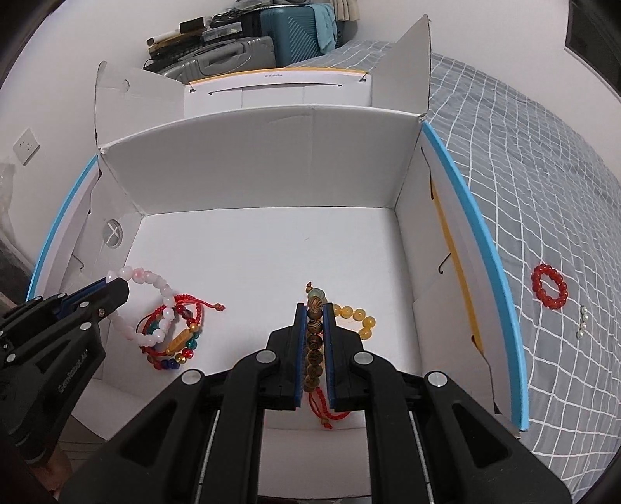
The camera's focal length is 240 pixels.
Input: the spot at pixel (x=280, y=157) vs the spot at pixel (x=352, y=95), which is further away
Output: The spot at pixel (x=352, y=95)
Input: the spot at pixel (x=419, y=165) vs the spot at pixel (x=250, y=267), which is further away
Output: The spot at pixel (x=250, y=267)
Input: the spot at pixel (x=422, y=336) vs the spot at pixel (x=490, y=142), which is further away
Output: The spot at pixel (x=490, y=142)
